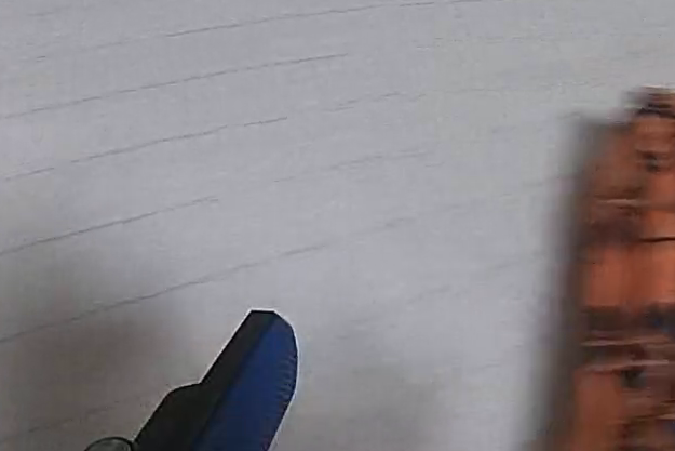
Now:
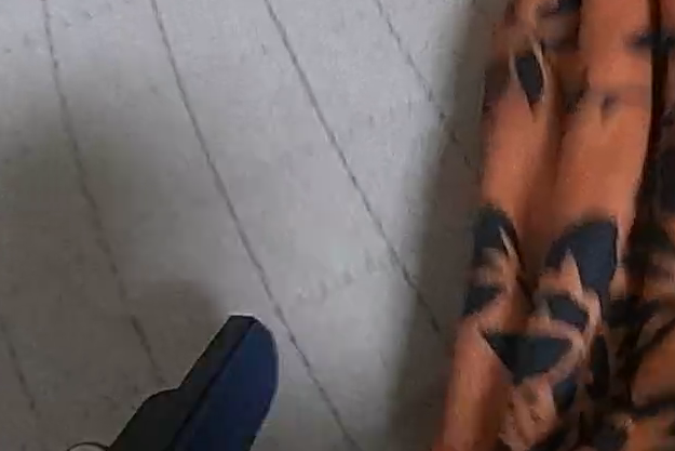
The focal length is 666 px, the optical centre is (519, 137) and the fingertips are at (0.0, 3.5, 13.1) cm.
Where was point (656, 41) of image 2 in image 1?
out of view
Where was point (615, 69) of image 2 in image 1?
[663, 223]
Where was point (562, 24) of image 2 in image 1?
[637, 201]
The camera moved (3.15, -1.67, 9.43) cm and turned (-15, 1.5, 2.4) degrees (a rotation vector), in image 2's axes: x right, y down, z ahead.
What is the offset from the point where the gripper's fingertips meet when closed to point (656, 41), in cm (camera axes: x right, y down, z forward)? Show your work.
Match in image 1: out of view, so can't triangulate
Depth ≈ 17.8 cm
Right of the camera = (x - centre x) · depth / focal length = (656 - 519) · 17.8 / 666 = 3.7 cm
Down from the camera = (y - centre y) · depth / focal length = (41 - 137) · 17.8 / 666 = -2.6 cm
From the fingertips = (right, down, depth) - fingertips = (3.7, -2.6, 17.8) - (0.0, 3.5, 13.1) = (3.7, -6.1, 4.7) cm
Is that point where the fingertips would close? no
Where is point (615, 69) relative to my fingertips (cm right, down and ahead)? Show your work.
Match in image 1: (663, 223)
Lens distortion: too large to triangulate
Depth ≈ 17.1 cm
Right of the camera = (x - centre x) · depth / focal length = (615 - 519) · 17.1 / 666 = 2.5 cm
Down from the camera = (y - centre y) · depth / focal length = (69 - 137) · 17.1 / 666 = -1.7 cm
From the fingertips = (right, down, depth) - fingertips = (2.5, -1.7, 17.1) - (0.0, 3.5, 13.1) = (2.5, -5.2, 4.0) cm
Is that point where the fingertips would close? no
